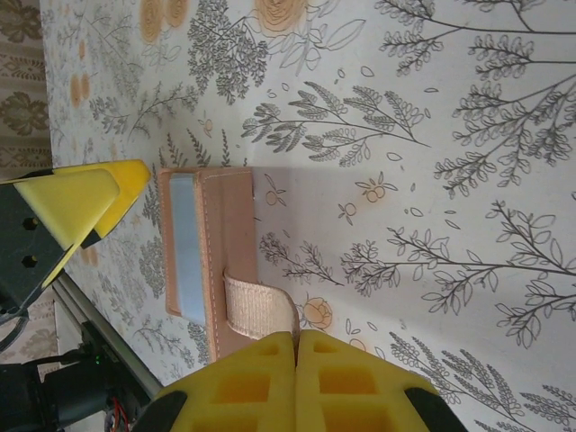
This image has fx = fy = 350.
Q: Depth check: which is nearer the camera, point 187,142 or point 269,130? Reply in plain English.
A: Between point 187,142 and point 269,130, the one more in the foreground is point 269,130.
Q: Point 313,215 or point 131,101: which one is nearer the camera? Reply in plain English.
A: Between point 131,101 and point 313,215, the nearer to the camera turns out to be point 313,215.
Q: How far is point 189,19 from where the picture was taken? (Unit: inches) Roughly is fine. Reply in plain English.
A: Point 189,19 has a depth from the camera of 9 inches.
Q: For this image, determine the depth of point 163,308. (Unit: inches) Roughly is fine. Reply in plain English.
A: Looking through the camera, point 163,308 is about 12 inches away.
Q: What's the z-distance of point 148,307 from the camera? (Unit: inches) Roughly is fine. Reply in plain English.
A: The z-distance from the camera to point 148,307 is 13 inches.
Q: Distance of point 148,307 relative to point 131,101? (Unit: inches) Roughly is fine. Reply in plain English.
A: The vector from point 131,101 to point 148,307 has a length of 7 inches.
